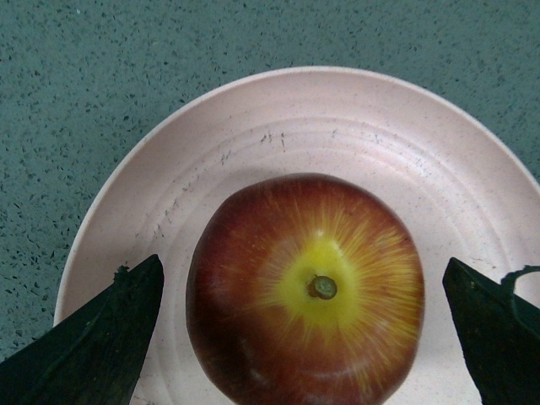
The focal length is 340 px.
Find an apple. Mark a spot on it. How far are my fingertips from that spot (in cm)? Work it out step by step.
Where the fingertips would meet: pixel (303, 268), depth ≈ 10.2 cm
Apple: pixel (305, 293), depth ≈ 8.8 cm
Forward = object depth - fingertip depth = 8.8 - 10.2 = -1.4 cm
Right of the fingertips ≈ -0.1 cm
Down from the fingertips ≈ 0.4 cm
Distance = sqrt(forward^2 + right^2 + down^2) = sqrt((-1.4)^2 + (-0.1)^2 + 0.4^2) = 1.5 cm
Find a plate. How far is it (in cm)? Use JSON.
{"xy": [368, 128], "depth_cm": 17.3}
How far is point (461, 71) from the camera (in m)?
0.21
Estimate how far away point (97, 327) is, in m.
0.07
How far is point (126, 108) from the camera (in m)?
0.17
